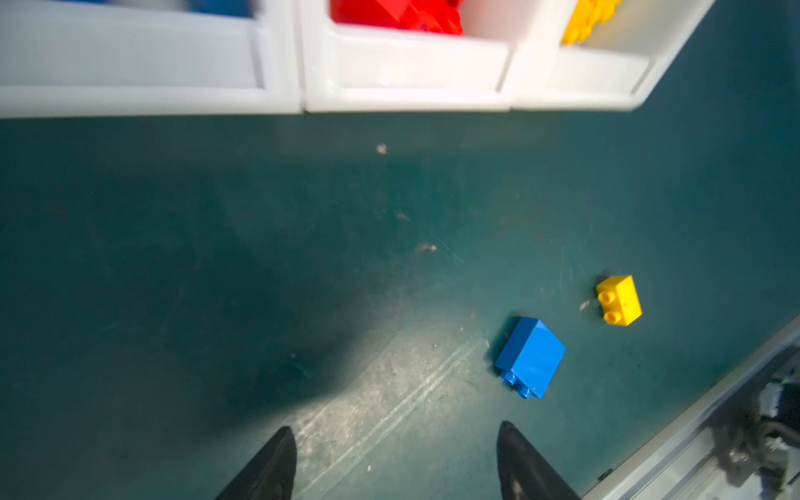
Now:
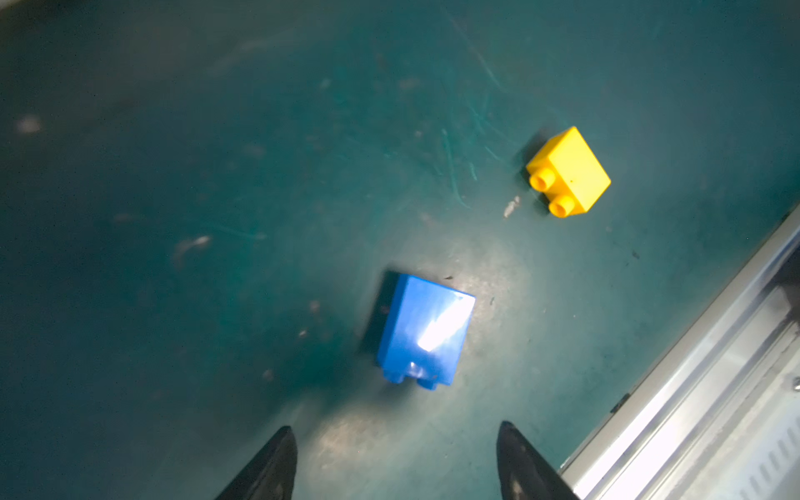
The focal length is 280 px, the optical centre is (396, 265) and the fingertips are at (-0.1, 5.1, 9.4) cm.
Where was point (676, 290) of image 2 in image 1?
[655, 401]
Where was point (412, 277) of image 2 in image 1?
[540, 321]
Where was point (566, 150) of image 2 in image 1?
[624, 286]
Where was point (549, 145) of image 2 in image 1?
[614, 279]
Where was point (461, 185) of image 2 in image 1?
[563, 280]
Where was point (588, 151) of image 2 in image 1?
[635, 292]
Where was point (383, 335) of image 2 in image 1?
[503, 351]
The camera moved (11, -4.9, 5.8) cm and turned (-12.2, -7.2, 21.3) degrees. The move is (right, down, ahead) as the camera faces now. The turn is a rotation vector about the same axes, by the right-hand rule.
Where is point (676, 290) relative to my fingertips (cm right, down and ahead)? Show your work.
In image 1: (655, 401)
Lens distortion: small
Without the rotation = (655, 401) rotated by (12.2, 7.2, -21.3) degrees = (740, 232)
Disparity in x = 740 - 676 = 64 px
Pixels from centre = 740 - 396 = 344 px
Depth = (focal length × move right - pixels from centre × move ahead) / disparity = (280 × 11 - 344 × 5.8) / 64 = (3080 - 1995.2) / 64 = 1084.8 / 64 = 16.9 cm
Right of the camera ≈ 16.9 cm
Down from the camera ≈ 1.3 cm
From the fingertips = (right, down, depth) - fingertips = (16.9, 1.3, 16.9) - (-0.1, 5.1, 9.4) = (17.0, -3.8, 7.5) cm
Would the fingertips close on that exact spot? no
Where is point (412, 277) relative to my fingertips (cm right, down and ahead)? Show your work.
In image 1: (540, 321)
Lens distortion: small
Without the rotation = (540, 321) rotated by (12.2, 7.2, -21.3) degrees = (588, 197)
Disparity in x = 588 - 412 = 176 px
Pixels from centre = 588 - 396 = 192 px
Depth = (focal length × move right - pixels from centre × move ahead) / disparity = (280 × 11 - 192 × 5.8) / 176 = (3080 - 1113.6) / 176 = 1966.4 / 176 = 11.2 cm
Right of the camera = (x - centre x) × depth / focal length = (412 - 396) × 11.2 / 280 = 0.6 cm
Down from the camera = (y - centre y) × depth / focal length = (277 - 265) × 11.2 / 280 = 0.5 cm
From the fingertips = (right, down, depth) - fingertips = (0.6, 0.5, 11.2) - (-0.1, 5.1, 9.4) = (0.7, -4.6, 1.8) cm
Would the fingertips close on that exact spot? no
